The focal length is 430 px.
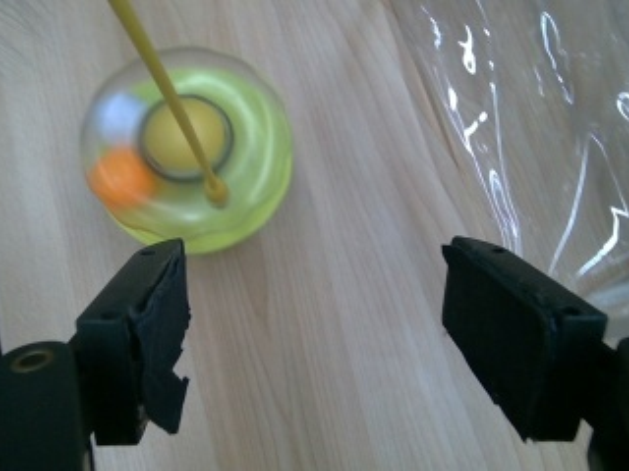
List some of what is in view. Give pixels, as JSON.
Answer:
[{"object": "thin yellow stick", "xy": [164, 93]}, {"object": "toy ball", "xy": [187, 150]}]

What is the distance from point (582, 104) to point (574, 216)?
7.6cm

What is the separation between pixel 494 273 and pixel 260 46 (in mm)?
207

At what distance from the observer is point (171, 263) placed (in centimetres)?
8.6

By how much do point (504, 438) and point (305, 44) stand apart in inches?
9.70

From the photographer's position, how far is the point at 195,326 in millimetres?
209

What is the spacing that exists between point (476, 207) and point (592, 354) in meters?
0.197

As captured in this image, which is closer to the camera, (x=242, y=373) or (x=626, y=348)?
(x=626, y=348)

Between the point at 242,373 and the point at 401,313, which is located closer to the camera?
the point at 242,373

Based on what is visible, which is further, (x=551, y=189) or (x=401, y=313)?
(x=551, y=189)

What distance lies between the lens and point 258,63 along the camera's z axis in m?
0.240

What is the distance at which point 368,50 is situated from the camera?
258 mm

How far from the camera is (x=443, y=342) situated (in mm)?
238

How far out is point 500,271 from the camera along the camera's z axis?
0.084m

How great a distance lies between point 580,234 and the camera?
0.270 meters

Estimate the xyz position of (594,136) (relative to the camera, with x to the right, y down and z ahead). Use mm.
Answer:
(177, -63, 285)

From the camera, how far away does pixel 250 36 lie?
242 mm

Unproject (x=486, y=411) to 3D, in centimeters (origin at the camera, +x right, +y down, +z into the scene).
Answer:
(9.2, 9.5, 23.8)
